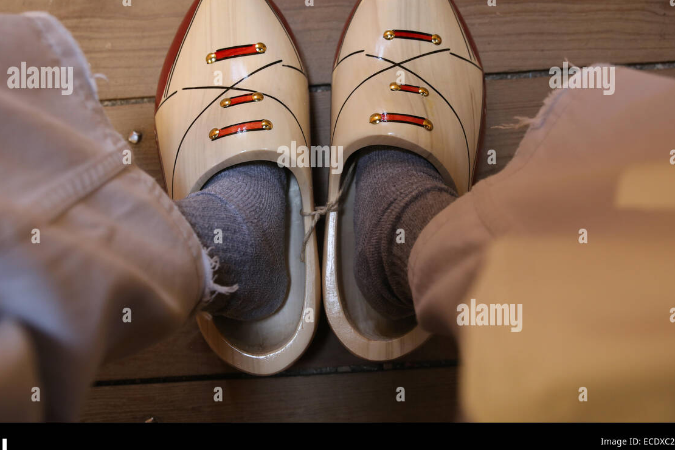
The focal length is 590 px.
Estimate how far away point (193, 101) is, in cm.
44.2
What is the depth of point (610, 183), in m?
0.239
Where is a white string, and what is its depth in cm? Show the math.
Location: (325, 208)
Edge pixels: (300, 257), (356, 162)
Apparent span = √((356 - 300)² + (257 - 162)²) = 110 px
Actual span ≈ 7.8 cm
Distance = focal length × actual span / apparent span = 590 × 7.8 / 110 = 41.8 cm
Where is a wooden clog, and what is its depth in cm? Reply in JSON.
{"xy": [238, 126], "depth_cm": 42.9}
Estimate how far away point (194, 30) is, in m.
0.448
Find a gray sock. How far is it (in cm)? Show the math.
Location: (383, 216)
Edge pixels: (381, 313), (402, 150)
Apparent span = √((402 - 381)² + (313 - 150)²) = 164 px
Actual span ≈ 10.7 cm
Distance = focal length × actual span / apparent span = 590 × 10.7 / 164 = 38.5 cm
